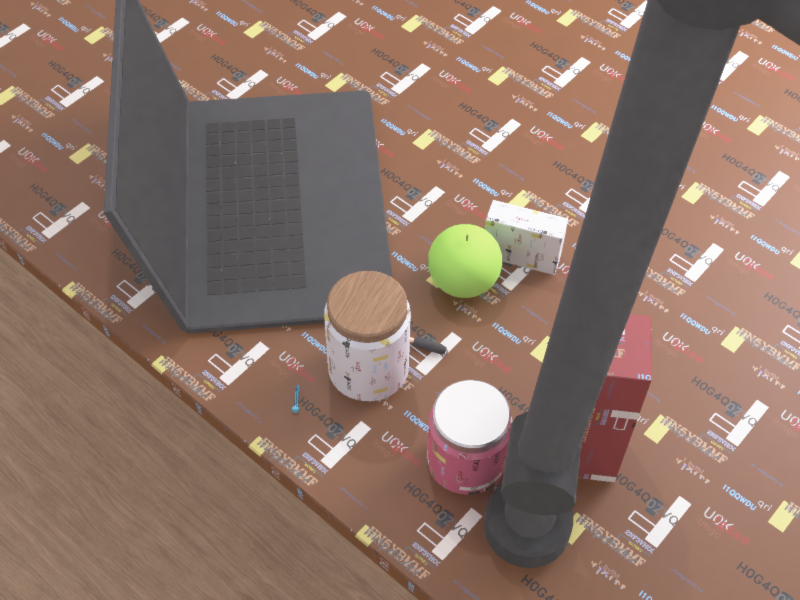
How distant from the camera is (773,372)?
127.7 centimetres

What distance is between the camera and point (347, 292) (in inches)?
46.26

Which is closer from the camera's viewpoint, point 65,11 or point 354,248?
point 354,248

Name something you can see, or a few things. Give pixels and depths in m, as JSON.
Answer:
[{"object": "laptop", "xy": [238, 191], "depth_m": 1.399}]

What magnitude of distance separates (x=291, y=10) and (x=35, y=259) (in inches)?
20.01

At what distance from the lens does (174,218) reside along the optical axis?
1317 mm

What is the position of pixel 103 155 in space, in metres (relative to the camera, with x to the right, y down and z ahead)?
(-0.366, -0.179, 1.447)

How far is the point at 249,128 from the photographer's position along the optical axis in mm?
1458

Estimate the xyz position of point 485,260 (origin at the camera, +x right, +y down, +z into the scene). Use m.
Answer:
(0.093, -0.043, 1.276)

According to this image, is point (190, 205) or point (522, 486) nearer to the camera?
point (522, 486)

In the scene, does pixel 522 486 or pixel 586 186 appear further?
pixel 586 186

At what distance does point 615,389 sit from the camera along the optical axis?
1052mm

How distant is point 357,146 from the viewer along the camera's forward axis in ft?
4.737

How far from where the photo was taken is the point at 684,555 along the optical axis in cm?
115.4

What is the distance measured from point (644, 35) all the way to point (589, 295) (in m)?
0.222

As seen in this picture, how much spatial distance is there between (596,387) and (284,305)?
49.6 centimetres

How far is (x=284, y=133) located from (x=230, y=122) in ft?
0.232

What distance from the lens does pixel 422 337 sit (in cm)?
129.8
